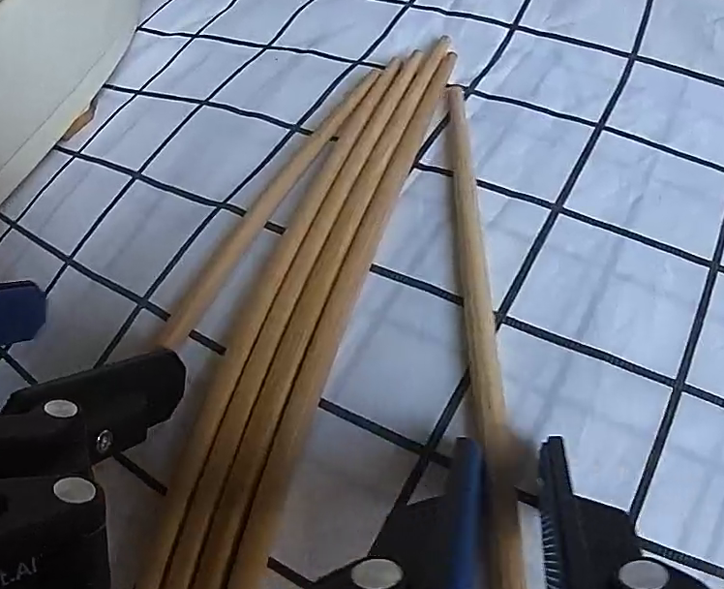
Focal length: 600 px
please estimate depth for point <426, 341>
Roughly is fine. Approximately 14 cm.
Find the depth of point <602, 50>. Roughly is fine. Approximately 19 cm.
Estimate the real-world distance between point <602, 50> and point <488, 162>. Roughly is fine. Approximately 7 cm.
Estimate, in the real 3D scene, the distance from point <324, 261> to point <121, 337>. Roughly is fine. Approximately 6 cm.
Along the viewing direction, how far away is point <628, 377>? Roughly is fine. Approximately 13 cm.
